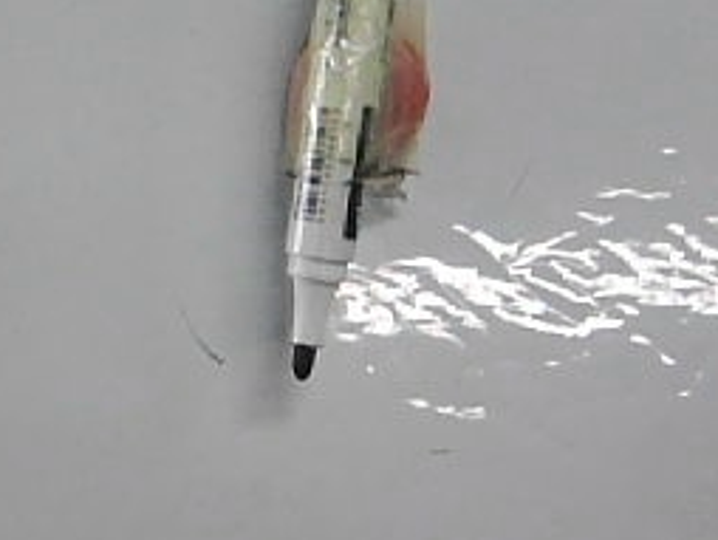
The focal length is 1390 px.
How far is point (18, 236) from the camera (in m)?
0.305
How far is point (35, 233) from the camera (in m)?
0.305
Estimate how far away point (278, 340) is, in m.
0.308
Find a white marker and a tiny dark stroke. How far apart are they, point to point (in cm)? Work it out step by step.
White marker: at (357, 38), depth ≈ 28.2 cm
Tiny dark stroke: at (196, 335), depth ≈ 30.7 cm
Offset across the image ≈ 6.9 cm
Depth offset = 30.7 − 28.2 = 2.5 cm
Straight-line distance = √(offset across the image² + depth offset²) = √(6.9² + 2.5²) = 7.3 cm
